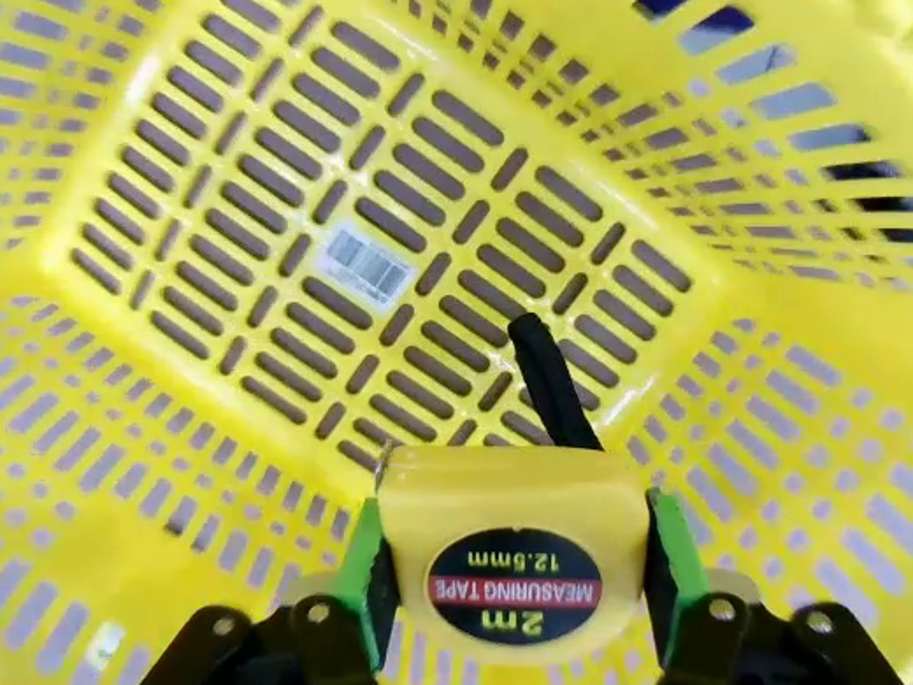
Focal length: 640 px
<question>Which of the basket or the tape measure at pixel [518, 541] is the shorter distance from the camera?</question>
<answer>The tape measure, it seems.</answer>
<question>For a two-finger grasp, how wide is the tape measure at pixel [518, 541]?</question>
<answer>Maybe 2.0 in.</answer>
